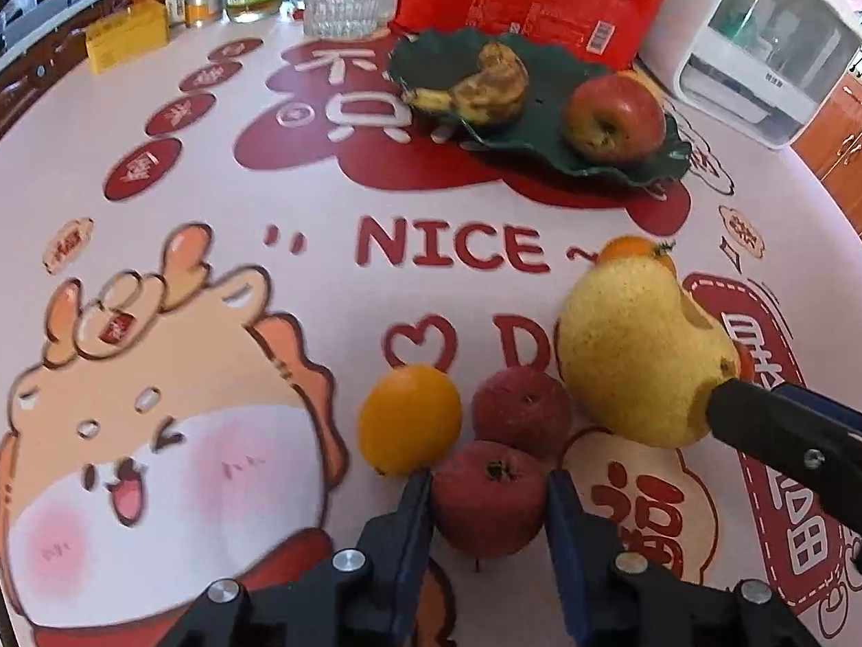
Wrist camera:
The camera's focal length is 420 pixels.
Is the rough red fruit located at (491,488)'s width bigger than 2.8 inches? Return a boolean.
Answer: false
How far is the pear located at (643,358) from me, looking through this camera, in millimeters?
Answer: ~123 millimeters
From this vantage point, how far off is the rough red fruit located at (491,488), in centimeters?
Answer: ~10.5 centimeters
